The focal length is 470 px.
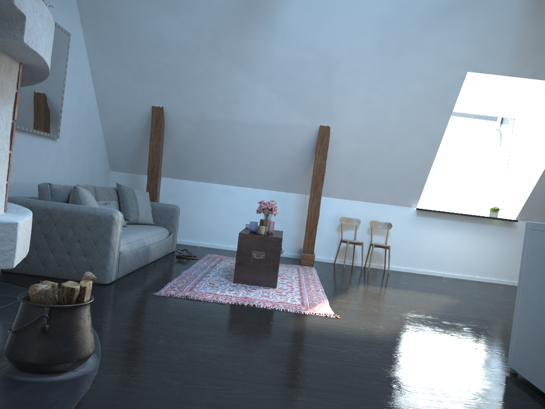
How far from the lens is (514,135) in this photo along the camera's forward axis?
706 cm

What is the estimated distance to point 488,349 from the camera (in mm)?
3325

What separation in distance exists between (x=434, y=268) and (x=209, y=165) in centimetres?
362

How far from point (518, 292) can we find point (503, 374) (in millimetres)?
495

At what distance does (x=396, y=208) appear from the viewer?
22.8 ft

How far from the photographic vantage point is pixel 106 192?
5342 mm

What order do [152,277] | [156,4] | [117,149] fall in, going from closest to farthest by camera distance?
[152,277] → [156,4] → [117,149]

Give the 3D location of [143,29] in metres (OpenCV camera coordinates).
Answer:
(-1.52, -2.05, 5.55)

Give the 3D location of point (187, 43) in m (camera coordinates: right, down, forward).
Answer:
(-1.02, -1.91, 5.61)

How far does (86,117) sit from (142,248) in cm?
227

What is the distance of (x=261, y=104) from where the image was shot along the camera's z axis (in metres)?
6.05

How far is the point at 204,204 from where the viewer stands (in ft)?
23.0

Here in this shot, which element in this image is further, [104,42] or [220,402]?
[104,42]

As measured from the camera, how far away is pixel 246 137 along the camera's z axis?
6402mm

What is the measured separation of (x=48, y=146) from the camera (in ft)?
16.9

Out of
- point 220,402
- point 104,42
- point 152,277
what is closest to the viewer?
point 220,402

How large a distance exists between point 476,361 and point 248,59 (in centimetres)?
414

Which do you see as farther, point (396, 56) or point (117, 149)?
point (117, 149)

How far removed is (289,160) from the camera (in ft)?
21.6

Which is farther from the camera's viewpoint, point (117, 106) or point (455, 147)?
point (455, 147)

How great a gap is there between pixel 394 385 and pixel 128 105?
512 centimetres

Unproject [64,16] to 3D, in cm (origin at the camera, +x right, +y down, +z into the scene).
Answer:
(-228, -205, 517)

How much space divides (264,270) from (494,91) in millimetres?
4000
